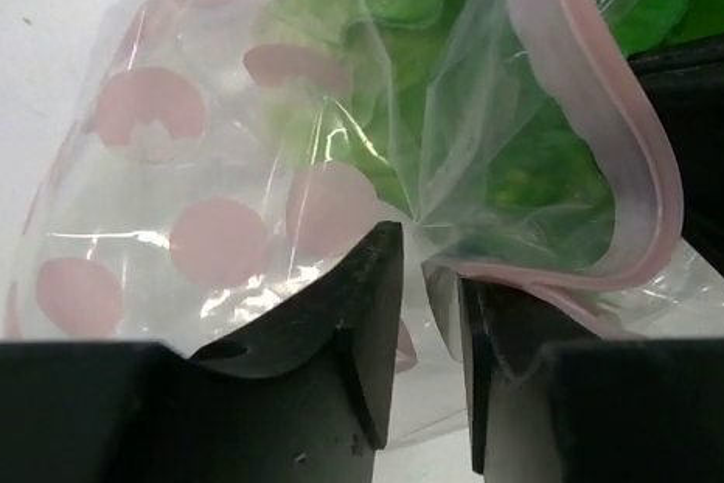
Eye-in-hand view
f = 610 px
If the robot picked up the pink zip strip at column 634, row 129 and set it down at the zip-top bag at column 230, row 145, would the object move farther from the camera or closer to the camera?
Farther
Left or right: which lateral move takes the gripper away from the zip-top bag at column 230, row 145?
Right
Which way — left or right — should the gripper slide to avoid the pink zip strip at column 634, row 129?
Left
